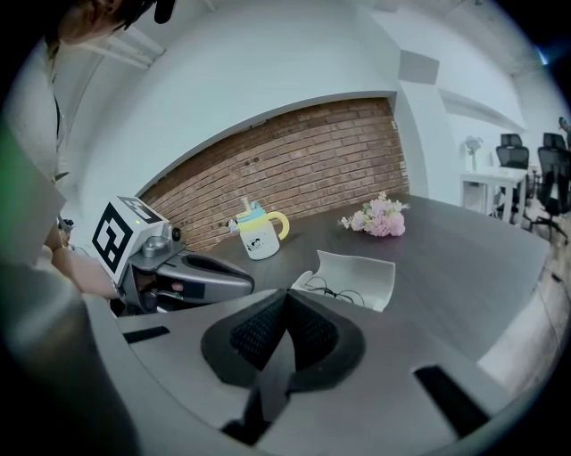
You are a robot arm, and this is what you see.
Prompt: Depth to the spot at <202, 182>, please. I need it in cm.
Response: 93.1 centimetres

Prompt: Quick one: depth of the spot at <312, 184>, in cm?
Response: 87.6 centimetres

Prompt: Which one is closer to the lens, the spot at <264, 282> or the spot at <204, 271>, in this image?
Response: the spot at <204, 271>

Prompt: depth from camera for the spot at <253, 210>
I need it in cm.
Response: 42.9 centimetres

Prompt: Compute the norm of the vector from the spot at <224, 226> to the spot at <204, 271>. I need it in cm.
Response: 98.4 centimetres

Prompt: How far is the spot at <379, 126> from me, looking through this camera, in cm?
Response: 70.5 centimetres

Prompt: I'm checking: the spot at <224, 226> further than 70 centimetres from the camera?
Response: yes

